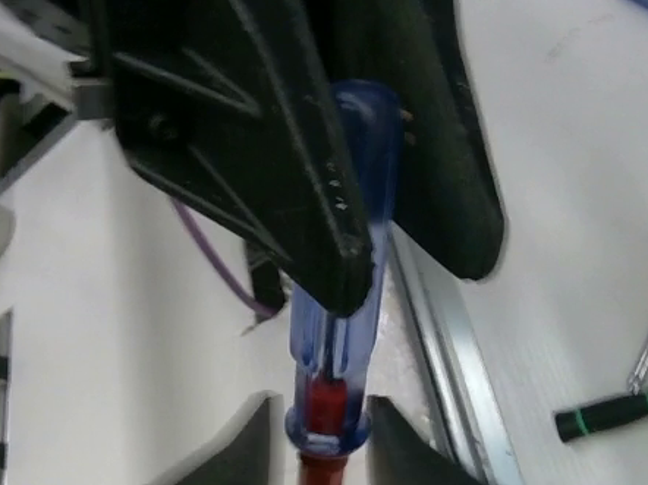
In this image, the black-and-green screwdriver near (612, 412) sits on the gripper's right.
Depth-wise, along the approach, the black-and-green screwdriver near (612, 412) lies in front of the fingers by 76 millimetres.
